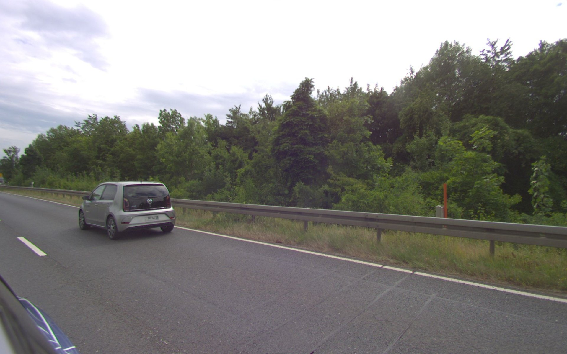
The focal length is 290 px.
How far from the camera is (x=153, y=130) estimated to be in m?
37.2

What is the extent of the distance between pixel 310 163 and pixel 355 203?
277 cm

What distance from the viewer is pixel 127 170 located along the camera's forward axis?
130 feet

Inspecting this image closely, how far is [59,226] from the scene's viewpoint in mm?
9863

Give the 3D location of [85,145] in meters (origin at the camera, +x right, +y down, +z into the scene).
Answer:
(-29.64, -4.51, 45.17)

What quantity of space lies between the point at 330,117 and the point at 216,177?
695 cm

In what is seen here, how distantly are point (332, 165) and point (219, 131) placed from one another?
23657 millimetres

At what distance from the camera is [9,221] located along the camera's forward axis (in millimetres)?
10708

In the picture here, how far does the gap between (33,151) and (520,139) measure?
59716 mm

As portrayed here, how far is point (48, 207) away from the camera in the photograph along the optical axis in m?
17.1

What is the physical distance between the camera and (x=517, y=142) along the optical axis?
722 inches

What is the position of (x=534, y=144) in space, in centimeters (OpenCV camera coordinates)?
(1581, -187, 1828)

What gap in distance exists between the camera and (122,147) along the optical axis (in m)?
37.4

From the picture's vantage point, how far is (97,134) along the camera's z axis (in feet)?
138

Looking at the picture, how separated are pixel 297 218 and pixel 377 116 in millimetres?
19517

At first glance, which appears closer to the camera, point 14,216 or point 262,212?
point 262,212

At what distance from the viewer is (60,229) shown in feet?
29.7

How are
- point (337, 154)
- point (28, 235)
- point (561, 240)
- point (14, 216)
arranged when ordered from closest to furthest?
point (561, 240)
point (28, 235)
point (337, 154)
point (14, 216)

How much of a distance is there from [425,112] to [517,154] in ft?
22.0

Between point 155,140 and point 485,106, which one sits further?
point 155,140

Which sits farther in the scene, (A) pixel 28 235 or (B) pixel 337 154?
(B) pixel 337 154

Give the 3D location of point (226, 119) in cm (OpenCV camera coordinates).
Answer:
(-591, -616, 3317)

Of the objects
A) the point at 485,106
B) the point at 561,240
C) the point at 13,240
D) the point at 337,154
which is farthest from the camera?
the point at 485,106
